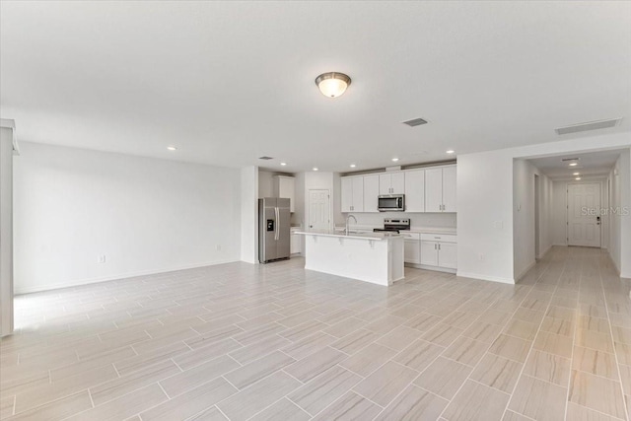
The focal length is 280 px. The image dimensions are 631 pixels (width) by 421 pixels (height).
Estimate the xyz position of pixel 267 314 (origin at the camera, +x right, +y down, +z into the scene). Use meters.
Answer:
(-0.62, 1.35, 3.60)

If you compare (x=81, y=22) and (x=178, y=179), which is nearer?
(x=81, y=22)

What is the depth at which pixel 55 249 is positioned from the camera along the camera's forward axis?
484 centimetres

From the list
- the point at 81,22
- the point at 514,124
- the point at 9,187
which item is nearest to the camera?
the point at 81,22

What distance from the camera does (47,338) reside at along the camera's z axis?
2.94 metres

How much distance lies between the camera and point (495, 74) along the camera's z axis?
2283 millimetres

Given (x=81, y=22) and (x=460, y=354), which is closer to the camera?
(x=81, y=22)

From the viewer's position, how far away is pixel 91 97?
2.75 m

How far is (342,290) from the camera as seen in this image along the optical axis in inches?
184

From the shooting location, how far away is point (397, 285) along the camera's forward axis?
16.2ft

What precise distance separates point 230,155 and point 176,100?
282 cm

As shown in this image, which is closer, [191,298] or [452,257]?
[191,298]

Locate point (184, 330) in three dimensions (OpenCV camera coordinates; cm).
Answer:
(-148, 136, 312)

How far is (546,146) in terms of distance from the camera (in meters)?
4.64

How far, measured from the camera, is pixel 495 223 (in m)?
5.15

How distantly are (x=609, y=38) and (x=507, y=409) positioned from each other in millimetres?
2547

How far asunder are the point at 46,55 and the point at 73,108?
4.28ft

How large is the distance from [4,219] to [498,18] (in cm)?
487

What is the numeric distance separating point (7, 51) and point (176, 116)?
4.81 feet

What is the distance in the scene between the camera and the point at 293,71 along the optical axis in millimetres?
2248

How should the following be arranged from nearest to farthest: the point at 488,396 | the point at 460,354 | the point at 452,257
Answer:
1. the point at 488,396
2. the point at 460,354
3. the point at 452,257

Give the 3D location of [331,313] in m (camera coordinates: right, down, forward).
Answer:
(0.21, 1.35, 3.62)

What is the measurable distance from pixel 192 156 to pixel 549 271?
26.1ft
